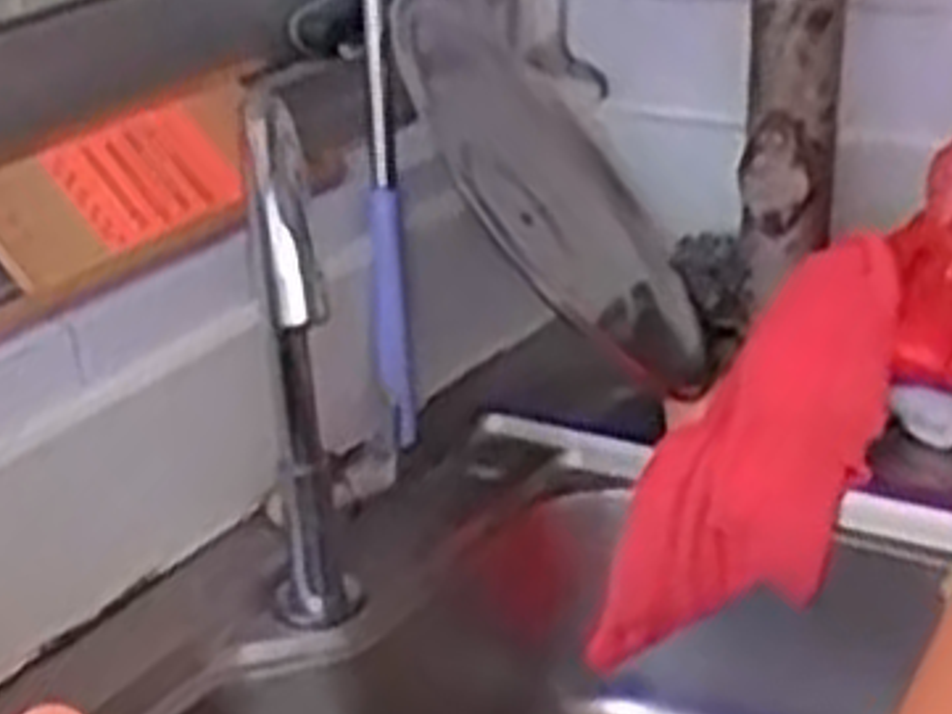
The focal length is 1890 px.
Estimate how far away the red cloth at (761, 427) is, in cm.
116.5
